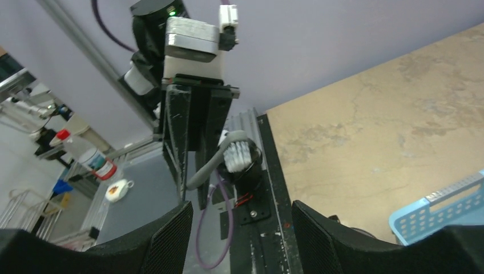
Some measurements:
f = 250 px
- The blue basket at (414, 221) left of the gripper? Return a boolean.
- False
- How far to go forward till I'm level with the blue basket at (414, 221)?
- 98 millimeters
